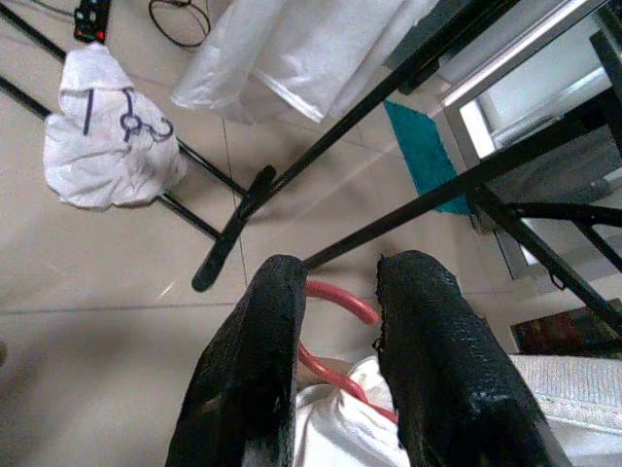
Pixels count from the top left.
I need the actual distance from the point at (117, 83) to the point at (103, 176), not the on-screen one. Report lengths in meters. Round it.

I'd say 0.24m.

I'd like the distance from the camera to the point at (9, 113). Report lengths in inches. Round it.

30in or so.

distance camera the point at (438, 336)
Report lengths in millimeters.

65mm, roughly.

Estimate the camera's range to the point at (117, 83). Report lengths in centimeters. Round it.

About 86cm from the camera.

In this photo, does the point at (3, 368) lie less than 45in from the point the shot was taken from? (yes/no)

yes

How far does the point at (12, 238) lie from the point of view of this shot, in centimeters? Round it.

The point at (12, 238) sits about 67cm away.

